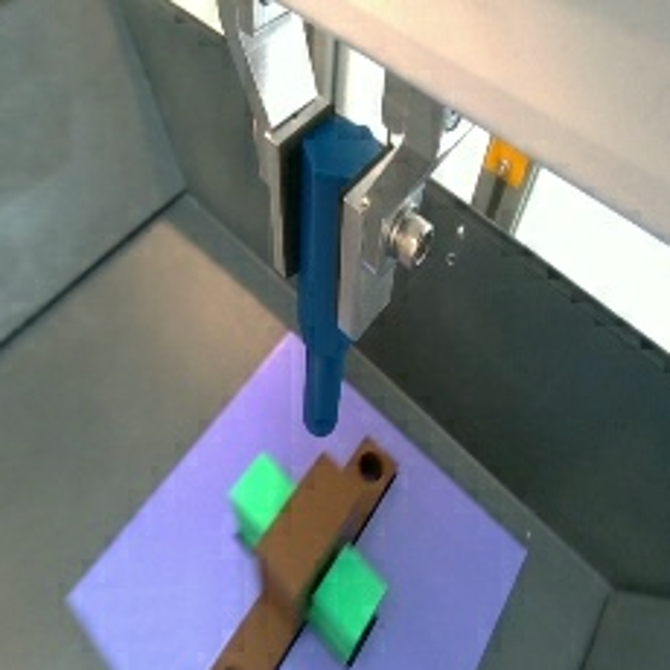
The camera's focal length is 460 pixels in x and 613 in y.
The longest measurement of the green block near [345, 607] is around 5 cm.
